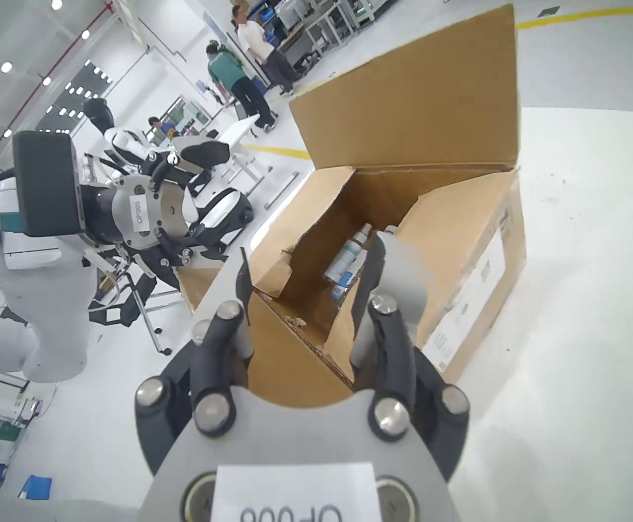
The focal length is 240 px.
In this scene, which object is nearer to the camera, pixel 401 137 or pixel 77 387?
pixel 401 137

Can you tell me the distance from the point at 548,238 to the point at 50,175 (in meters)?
0.491

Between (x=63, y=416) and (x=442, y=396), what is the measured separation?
15.139 ft

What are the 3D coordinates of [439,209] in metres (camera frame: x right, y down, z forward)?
(0.134, -0.043, 0.235)

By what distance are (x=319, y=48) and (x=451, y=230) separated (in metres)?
5.939

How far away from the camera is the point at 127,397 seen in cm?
204.5

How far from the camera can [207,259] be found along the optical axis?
239 mm

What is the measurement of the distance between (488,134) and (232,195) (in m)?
2.286

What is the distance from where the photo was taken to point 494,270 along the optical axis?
21.9 centimetres

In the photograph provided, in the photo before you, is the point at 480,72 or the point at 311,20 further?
the point at 311,20

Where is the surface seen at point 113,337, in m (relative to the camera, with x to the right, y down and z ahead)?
(-2.549, 1.134, 3.028)

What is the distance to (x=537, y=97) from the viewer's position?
1.097 meters

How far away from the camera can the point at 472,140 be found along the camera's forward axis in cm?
20.3

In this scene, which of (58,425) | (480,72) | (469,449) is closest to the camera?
(480,72)

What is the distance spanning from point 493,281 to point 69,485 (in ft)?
11.835

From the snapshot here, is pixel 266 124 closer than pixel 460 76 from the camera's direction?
No

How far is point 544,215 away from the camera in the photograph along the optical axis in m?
0.296

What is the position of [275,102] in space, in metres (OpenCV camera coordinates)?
(-0.658, -3.076, 4.817)

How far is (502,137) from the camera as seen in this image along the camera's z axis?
183 millimetres

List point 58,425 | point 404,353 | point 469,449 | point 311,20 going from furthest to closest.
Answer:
point 311,20 > point 58,425 > point 469,449 > point 404,353

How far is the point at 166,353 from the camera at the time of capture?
6.338 ft

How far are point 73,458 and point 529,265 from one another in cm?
372.8

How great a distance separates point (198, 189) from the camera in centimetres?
461.5
